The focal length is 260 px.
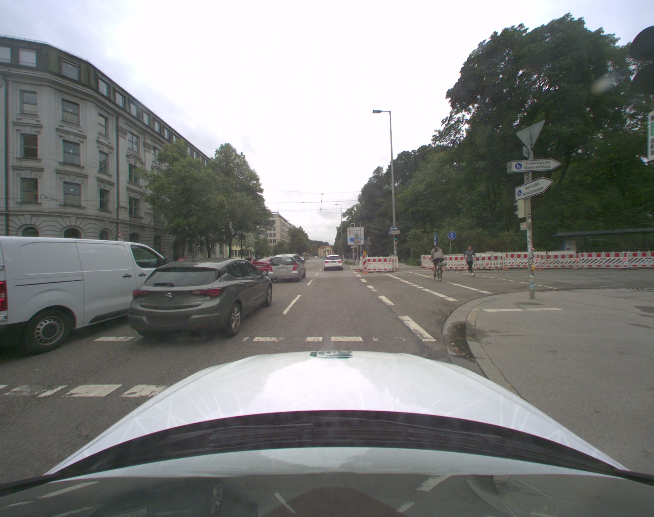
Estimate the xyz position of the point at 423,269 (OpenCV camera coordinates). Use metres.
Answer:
(7.64, 0.89, 20.54)

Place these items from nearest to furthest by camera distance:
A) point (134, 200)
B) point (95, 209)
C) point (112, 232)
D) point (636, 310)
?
point (636, 310), point (95, 209), point (112, 232), point (134, 200)

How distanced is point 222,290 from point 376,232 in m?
37.5

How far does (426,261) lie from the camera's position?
2237 cm

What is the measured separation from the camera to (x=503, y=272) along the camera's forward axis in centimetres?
1624

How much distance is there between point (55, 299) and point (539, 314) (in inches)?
378

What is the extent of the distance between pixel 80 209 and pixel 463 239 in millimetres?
38911

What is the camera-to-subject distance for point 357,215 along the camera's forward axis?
6470 centimetres

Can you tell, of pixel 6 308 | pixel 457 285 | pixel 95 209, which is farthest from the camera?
pixel 95 209

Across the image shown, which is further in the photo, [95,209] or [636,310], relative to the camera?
[95,209]

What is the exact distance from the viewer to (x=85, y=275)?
479 cm

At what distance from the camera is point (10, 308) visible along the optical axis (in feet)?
12.0

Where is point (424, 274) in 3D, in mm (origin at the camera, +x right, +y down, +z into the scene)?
(6189, 1024, 16514)

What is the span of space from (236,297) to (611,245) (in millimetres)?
32208

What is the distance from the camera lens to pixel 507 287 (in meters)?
10.9

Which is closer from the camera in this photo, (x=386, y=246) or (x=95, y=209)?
(x=95, y=209)

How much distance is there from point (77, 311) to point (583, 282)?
690 inches

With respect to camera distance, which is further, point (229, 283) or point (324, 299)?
point (324, 299)

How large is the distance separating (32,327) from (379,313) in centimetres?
636

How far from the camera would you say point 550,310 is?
21.1 feet

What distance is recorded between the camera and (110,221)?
29.5 metres

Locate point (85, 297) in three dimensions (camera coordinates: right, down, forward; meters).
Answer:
(-4.38, 0.70, 4.75)

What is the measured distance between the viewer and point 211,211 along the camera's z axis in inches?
1147
